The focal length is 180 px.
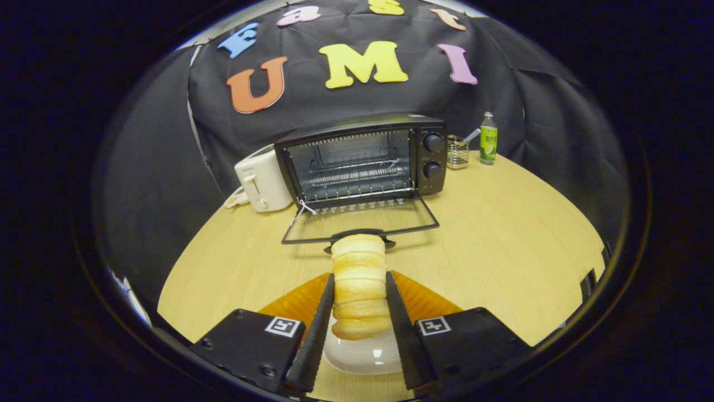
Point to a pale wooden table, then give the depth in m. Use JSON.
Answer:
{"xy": [502, 240], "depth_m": 0.249}

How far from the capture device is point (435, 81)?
553 mm

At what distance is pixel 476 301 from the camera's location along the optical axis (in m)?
0.173

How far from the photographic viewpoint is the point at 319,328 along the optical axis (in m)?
0.071

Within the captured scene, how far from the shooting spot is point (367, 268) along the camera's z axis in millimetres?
136

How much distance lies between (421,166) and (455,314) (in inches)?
12.58

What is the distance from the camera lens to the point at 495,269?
0.675 ft

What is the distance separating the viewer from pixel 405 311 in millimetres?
83

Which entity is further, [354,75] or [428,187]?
[354,75]

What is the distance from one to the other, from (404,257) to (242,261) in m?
0.300

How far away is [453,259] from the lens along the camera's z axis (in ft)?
0.795

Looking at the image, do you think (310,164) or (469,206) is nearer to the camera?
(469,206)

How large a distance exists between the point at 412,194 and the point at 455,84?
2.334 feet

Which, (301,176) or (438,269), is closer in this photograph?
(438,269)

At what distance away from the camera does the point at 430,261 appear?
0.249 metres

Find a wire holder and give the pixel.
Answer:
(458, 152)

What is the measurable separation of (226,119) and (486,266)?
107.4 centimetres

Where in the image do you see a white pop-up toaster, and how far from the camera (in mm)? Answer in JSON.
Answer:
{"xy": [262, 182], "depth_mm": 375}

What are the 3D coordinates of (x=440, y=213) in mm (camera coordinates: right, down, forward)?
(160, 11, 343)

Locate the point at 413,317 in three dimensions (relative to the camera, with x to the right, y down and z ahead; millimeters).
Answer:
(27, 66, 77)
